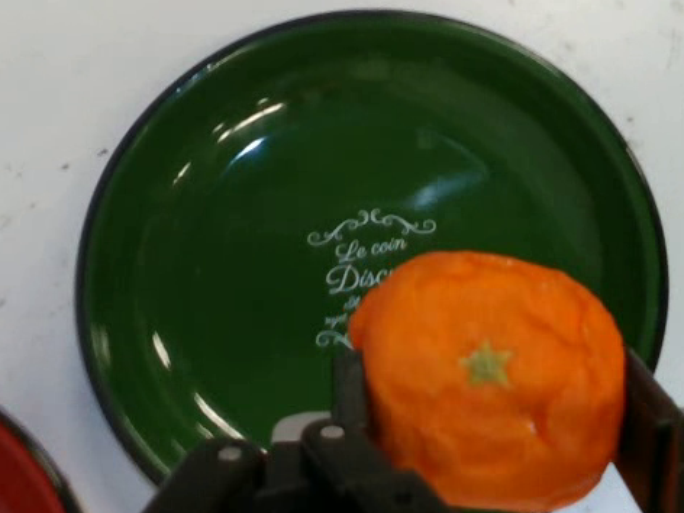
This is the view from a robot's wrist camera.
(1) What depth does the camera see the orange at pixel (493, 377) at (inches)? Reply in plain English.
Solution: About 6.2 inches.
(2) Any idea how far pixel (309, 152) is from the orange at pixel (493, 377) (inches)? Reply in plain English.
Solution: Around 9.3 inches, point to point.
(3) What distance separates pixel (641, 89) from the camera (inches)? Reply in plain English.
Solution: Maybe 15.1 inches.
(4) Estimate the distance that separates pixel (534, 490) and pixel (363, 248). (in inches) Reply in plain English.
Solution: Close to 8.5 inches.
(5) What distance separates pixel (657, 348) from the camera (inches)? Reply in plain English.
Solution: It's 12.4 inches away.
